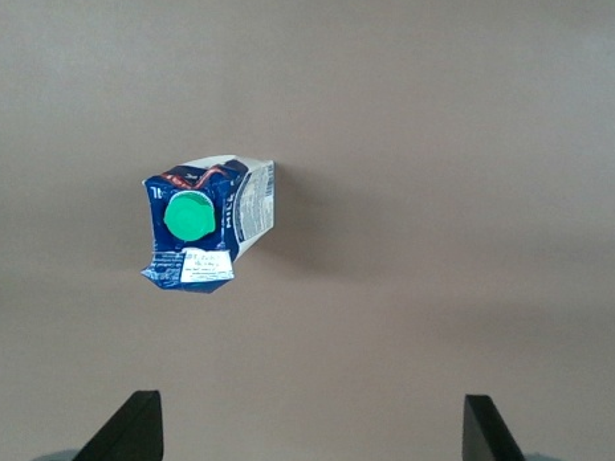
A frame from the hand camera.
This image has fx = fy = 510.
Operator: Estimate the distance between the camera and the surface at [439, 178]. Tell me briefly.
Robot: 52.0 cm, roughly.
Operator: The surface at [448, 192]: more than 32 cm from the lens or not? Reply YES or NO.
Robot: YES
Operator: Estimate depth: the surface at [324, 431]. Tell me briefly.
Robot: The depth is 59.2 cm.
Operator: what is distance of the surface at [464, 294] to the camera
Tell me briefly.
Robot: Approximately 54.3 cm.
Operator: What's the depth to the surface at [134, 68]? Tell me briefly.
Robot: I'd say 52.5 cm.
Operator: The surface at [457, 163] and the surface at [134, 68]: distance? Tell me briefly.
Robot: Around 34.0 cm, point to point.
